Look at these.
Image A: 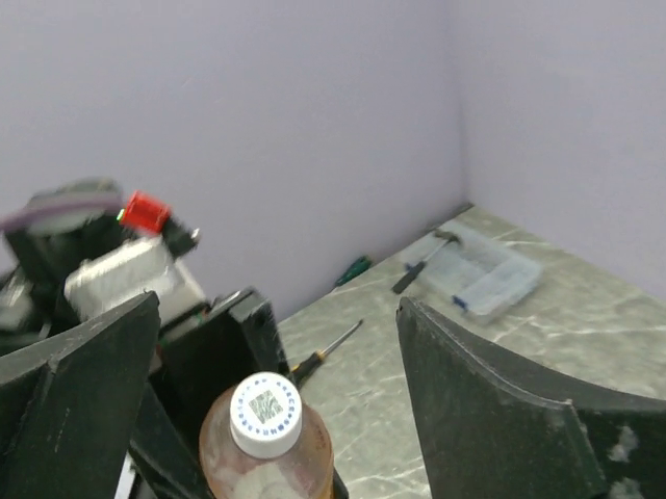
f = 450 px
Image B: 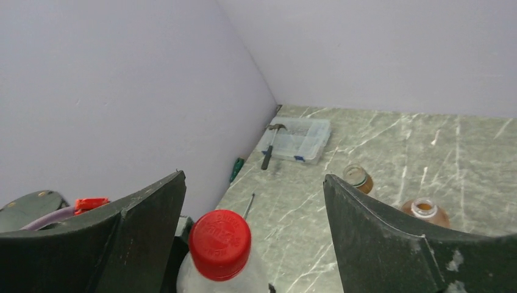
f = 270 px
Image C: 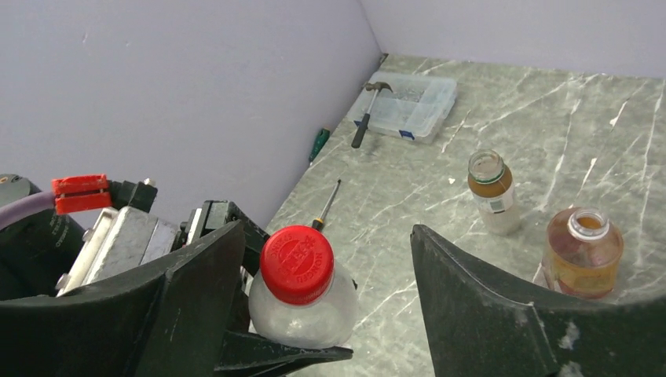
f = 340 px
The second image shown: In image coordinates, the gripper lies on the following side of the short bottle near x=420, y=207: left.
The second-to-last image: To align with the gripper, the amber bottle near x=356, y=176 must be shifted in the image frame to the left.
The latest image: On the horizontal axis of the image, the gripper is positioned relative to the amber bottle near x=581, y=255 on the left.
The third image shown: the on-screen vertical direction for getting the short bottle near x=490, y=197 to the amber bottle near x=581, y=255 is down
